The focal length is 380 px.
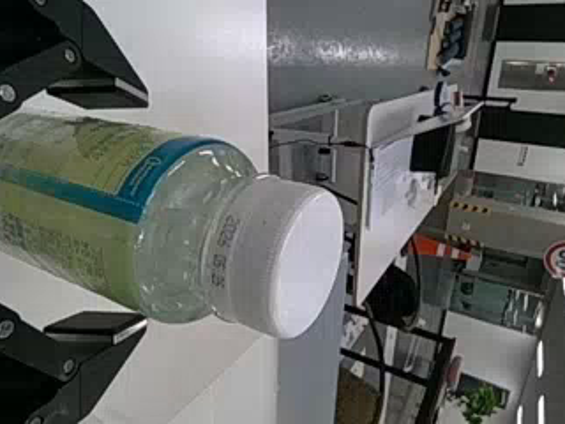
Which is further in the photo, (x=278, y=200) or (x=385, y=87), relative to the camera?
(x=385, y=87)

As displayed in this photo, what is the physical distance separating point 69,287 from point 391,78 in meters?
3.469

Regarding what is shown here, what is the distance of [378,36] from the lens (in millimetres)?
2874

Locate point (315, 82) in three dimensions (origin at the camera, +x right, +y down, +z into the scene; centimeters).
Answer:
(19.1, -74.7, 218.2)

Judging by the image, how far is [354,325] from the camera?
3.513 meters

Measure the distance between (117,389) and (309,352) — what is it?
0.952 ft

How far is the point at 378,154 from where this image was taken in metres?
1.005

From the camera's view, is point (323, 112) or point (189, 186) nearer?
point (189, 186)

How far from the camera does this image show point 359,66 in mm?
2671

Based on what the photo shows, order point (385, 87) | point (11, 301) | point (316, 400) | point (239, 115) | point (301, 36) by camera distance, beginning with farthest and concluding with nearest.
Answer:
point (385, 87), point (301, 36), point (316, 400), point (239, 115), point (11, 301)

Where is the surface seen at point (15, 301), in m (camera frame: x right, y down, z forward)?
(-0.142, 0.048, 0.217)

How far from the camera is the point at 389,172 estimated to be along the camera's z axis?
3.672ft

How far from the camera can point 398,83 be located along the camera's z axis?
3.485 meters

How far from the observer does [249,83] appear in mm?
353

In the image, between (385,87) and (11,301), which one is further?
(385,87)

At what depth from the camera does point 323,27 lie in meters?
2.175

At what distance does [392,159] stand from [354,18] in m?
1.750

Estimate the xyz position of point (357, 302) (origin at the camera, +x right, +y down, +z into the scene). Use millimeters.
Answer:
(227, 274, 1137)

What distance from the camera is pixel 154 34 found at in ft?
0.846

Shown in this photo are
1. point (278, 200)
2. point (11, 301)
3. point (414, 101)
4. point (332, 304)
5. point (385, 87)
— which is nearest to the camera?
point (278, 200)

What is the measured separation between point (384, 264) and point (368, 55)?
79.07 inches

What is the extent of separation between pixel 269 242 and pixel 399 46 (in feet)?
12.170

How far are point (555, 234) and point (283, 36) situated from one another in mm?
6614
